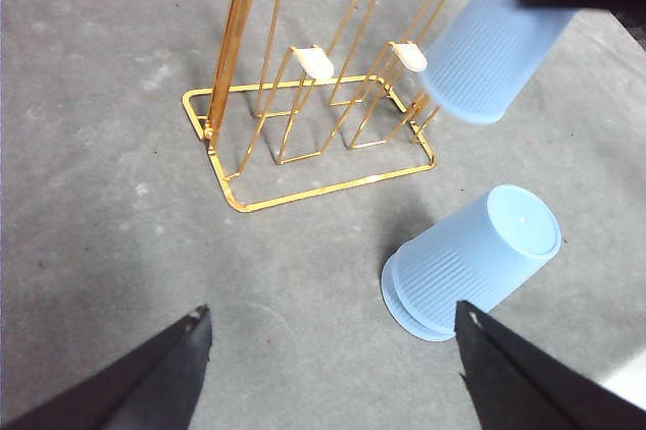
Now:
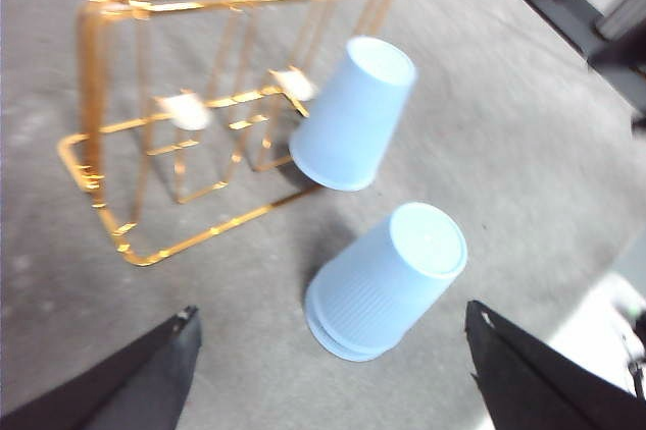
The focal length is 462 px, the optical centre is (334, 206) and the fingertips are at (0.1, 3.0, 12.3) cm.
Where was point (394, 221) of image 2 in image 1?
[491, 197]
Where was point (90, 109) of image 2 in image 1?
[226, 56]
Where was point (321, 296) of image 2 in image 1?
[401, 268]
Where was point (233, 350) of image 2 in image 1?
[312, 303]
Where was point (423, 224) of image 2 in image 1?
[518, 205]
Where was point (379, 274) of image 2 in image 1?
[469, 248]
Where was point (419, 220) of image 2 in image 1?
[516, 201]
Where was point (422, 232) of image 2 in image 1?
[518, 213]
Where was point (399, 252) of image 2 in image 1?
[494, 226]
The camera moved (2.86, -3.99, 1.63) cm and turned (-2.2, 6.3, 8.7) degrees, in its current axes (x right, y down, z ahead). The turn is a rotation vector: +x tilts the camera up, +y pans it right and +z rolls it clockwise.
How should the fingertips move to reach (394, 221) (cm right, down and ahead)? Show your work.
In image 1: (491, 197)
Lens distortion: small
Corrected for the turn = (491, 197) rotated by (2.2, -6.3, -8.7) degrees = (432, 161)
Parallax in y = 161 - 221 = -60 px
Pixels from centre = 161 - 206 = -45 px
Depth = (focal length * move down - pixels from centre * move ahead) / parallax = (462 * (-3.99) - (-45) * 1.63) / (-60) = (-1843.38 - (-73.35)) / (-60) = -1770.03 / (-60) = 29.5 cm
Right of the camera = (x - centre x) * depth / focal length = (394 - 334) * 29.5 / 462 = 3.8 cm
Down from the camera = (y - centre y) * depth / focal length = (221 - 206) * 29.5 / 462 = 1.0 cm
Offset = (right, down, depth) - fingertips = (3.8, 1.0, 29.5) - (0.1, 3.0, 12.3) = (3.7, -2.0, 17.2) cm
Would closing now pinch that exact spot? no
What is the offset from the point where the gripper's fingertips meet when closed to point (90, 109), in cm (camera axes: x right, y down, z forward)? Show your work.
In image 1: (226, 56)
Lens distortion: small
Corrected for the turn = (226, 56) rotated by (2.2, -6.3, -8.7) degrees = (145, 53)
Parallax in y = 53 - 109 = -56 px
Pixels from centre = 53 - 206 = -153 px
Depth = (focal length * move down - pixels from centre * move ahead) / parallax = (462 * (-3.99) - (-153) * 1.63) / (-56) = (-1843.38 - (-249.39)) / (-56) = -1593.99 / (-56) = 28.5 cm
Right of the camera = (x - centre x) * depth / focal length = (90 - 334) * 28.5 / 462 = -15.1 cm
Down from the camera = (y - centre y) * depth / focal length = (109 - 206) * 28.5 / 462 = -6.0 cm
Offset = (right, down, depth) - fingertips = (-15.1, -6.0, 28.5) - (0.1, 3.0, 12.3) = (-15.2, -9.0, 16.2) cm
Would closing now pinch that exact spot? no
